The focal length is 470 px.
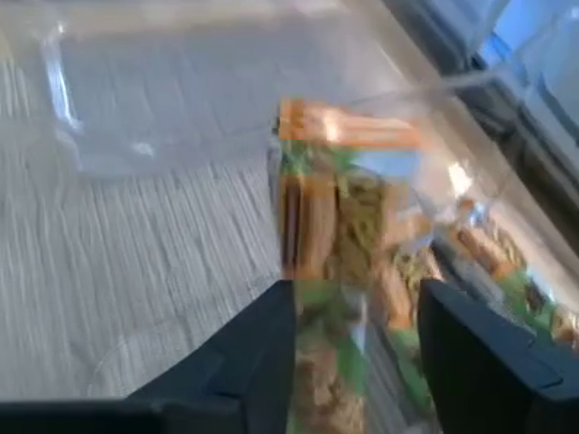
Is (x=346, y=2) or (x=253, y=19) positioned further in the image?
(x=346, y=2)

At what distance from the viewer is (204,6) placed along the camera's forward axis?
13.32 inches

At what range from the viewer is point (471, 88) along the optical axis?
315 millimetres

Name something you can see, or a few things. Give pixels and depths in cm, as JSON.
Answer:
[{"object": "tan-green bar", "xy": [342, 230], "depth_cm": 10.2}]

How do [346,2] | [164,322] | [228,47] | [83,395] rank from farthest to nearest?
[346,2] → [228,47] → [164,322] → [83,395]

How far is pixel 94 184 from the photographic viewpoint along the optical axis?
0.235 m

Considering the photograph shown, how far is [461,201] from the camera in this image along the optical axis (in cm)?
25.9

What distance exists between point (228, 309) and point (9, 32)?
0.227 m

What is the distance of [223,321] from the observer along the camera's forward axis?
0.662 feet

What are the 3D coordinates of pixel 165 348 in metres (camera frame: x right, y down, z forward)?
(-0.049, 0.053, 0.192)

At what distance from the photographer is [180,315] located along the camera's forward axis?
20.1cm

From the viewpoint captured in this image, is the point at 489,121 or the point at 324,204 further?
the point at 489,121

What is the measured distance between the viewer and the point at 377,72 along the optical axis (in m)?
0.320

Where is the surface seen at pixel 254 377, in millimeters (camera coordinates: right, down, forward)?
(-5, 23, 67)

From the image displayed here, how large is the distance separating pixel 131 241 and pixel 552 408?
195mm

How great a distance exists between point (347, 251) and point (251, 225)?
5.23 inches

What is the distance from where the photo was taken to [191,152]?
10.07 inches

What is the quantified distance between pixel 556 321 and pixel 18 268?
0.234m
